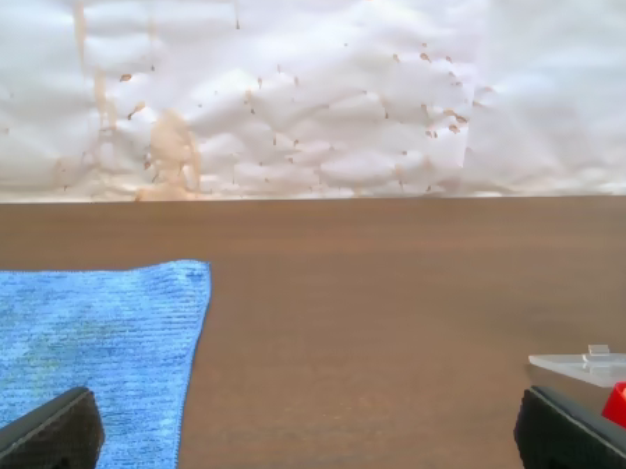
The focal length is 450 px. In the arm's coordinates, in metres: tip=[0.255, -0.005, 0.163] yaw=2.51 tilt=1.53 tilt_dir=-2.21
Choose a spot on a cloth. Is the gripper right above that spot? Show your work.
Cloth: pixel (14, 373)
Where the gripper would land: below the image
Offset right in the image ≈ -0.216 m
Offset up in the image ≈ 0.167 m
Image right, in the arm's axes = (cos(yaw), sin(yaw)) = (cos(2.51), sin(2.51)) = (-0.807, 0.590)
Image up, in the arm's axes = (-sin(yaw), cos(yaw)) = (-0.590, -0.807)
Move = offset right × image right + offset up × image up = -0.216 × (-0.807, 0.590) + 0.167 × (-0.590, -0.807) = (0.076, -0.262) m
Target = tip + move = (0.255, -0.005) + (0.076, -0.262) = (0.331, -0.267) m
Distance to move = √(0.076² + (-0.262)²) = 0.273 m
Lined up (within 0.02 m)? 0.273 ≥ 0.02, so no
